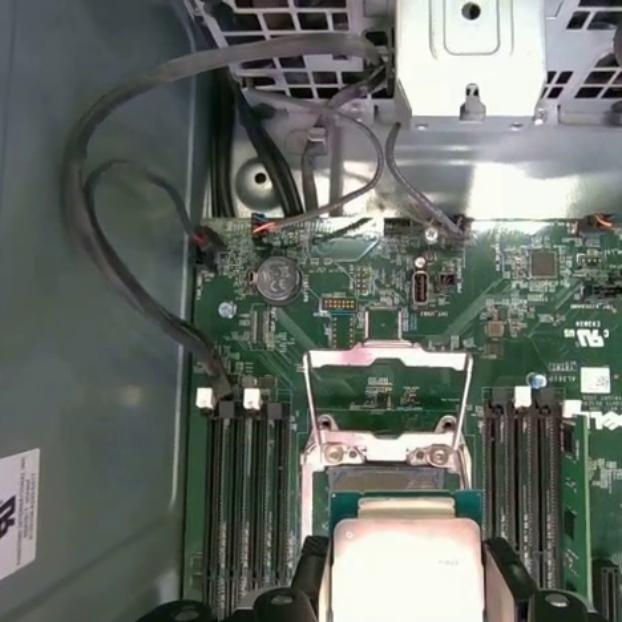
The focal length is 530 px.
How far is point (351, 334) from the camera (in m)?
0.243
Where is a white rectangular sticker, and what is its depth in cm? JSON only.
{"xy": [12, 505], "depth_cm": 13.1}
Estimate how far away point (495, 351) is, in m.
0.240
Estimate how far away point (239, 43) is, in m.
0.215
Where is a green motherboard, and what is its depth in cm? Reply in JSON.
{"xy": [592, 322], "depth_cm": 24.0}
